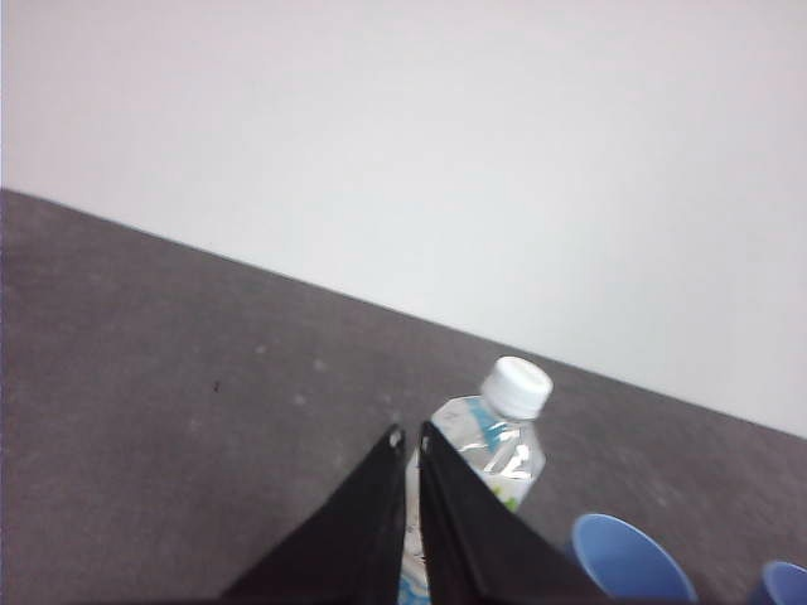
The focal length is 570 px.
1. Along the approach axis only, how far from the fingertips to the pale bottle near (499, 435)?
Close to 138 mm.
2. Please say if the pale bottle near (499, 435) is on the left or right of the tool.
The answer is right.
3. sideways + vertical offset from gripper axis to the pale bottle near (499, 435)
Move the gripper 42 mm to the right and 90 mm down.
